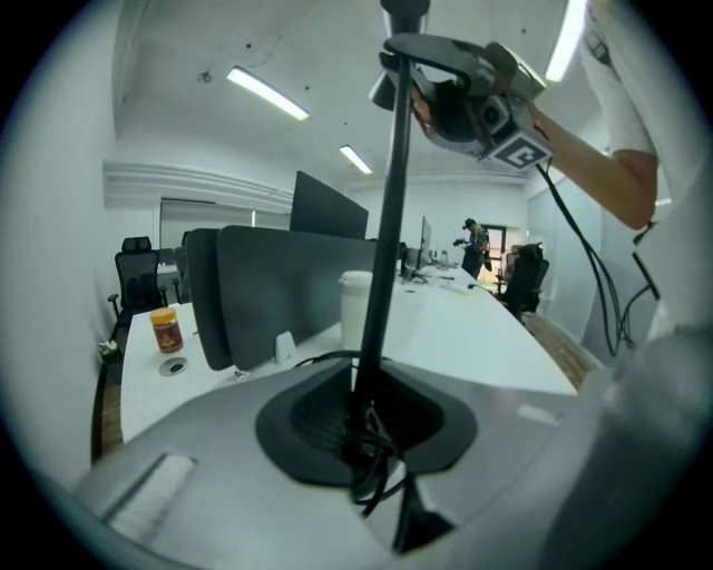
Give the depth of the white cup at (357,306) relative to the camera. (Unit: m) Round it. Reply in plain English. The depth is 0.3 m.
i need the depth for the spot at pixel (290,131)
(Unit: m) Round it. Reply in plain English. Close to 2.6 m.
what is distance of the spot at pixel (259,318) to the camera
(Unit: m) Round it. Reply in plain English. It's roughly 0.3 m from the lens.
Any idea how far the spot at pixel (259,318) is from the white cup at (357,306) (m)? Round it. Reply in plain English. 0.2 m or so.
depth from camera for the spot at pixel (479,356)
(Unit: m) Round it. Reply in plain English. It's roughly 0.3 m from the lens.
